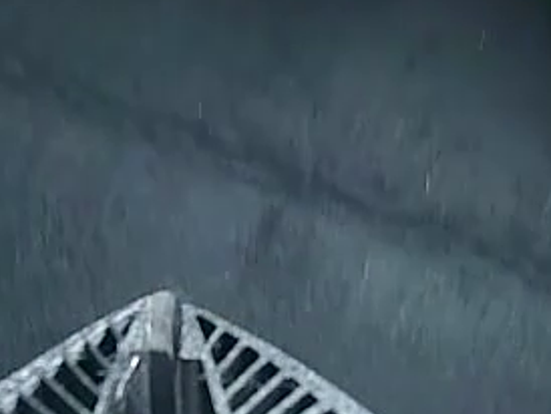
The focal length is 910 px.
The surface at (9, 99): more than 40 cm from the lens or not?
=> no
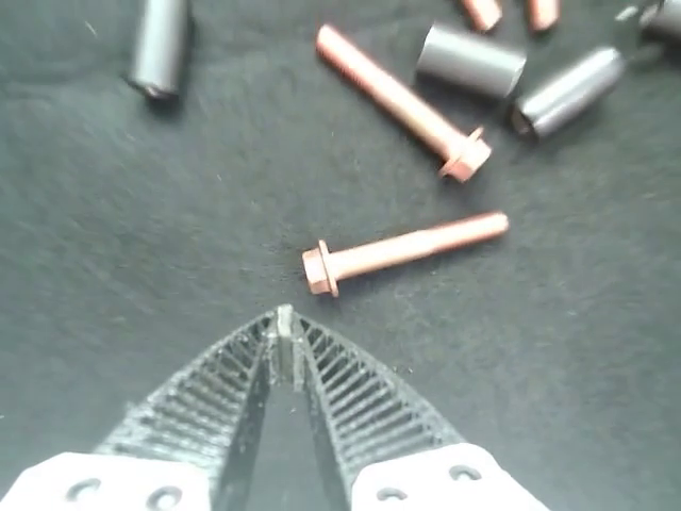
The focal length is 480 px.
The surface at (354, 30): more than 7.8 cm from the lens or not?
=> yes
